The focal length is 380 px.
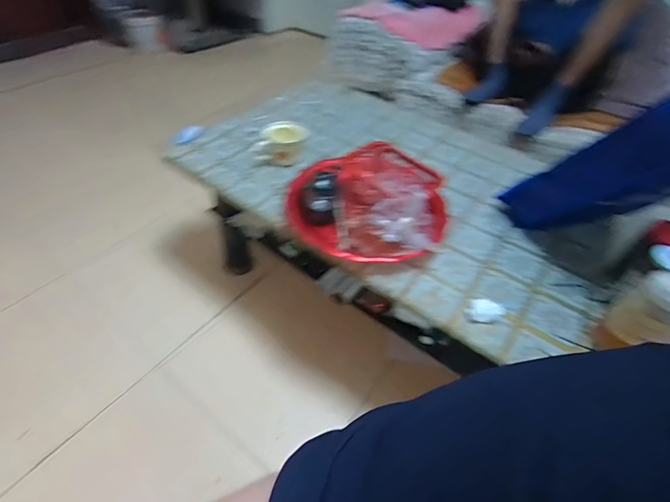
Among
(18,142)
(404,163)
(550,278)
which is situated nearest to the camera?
(550,278)

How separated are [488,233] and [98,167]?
6.905 feet

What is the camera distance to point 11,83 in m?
1.928

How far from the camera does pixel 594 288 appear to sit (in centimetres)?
79.6

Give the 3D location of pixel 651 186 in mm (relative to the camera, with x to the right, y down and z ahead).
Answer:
(568, -116, 719)

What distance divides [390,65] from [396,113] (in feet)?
1.913

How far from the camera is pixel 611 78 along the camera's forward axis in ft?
5.073

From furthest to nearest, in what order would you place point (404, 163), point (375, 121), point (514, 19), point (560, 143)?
point (514, 19) > point (560, 143) > point (375, 121) > point (404, 163)

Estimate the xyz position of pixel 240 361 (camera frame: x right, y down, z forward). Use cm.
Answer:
(-27.0, 31.4, 105.5)

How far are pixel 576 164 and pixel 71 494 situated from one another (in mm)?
1320

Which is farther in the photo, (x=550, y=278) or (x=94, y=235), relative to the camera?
(x=94, y=235)

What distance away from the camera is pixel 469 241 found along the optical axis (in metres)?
0.858

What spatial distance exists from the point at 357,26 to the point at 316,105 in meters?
0.804

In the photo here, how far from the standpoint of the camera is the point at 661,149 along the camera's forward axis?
61.2 centimetres

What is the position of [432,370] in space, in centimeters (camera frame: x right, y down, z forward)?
(27.4, 34.1, 108.8)

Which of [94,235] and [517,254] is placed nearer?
[517,254]

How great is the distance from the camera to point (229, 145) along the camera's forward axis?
3.592 ft

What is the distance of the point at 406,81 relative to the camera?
1702 mm

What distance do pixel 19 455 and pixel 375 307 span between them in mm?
966

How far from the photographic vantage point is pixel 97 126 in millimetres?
2011

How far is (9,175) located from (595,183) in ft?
8.145

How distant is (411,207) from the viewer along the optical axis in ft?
2.571
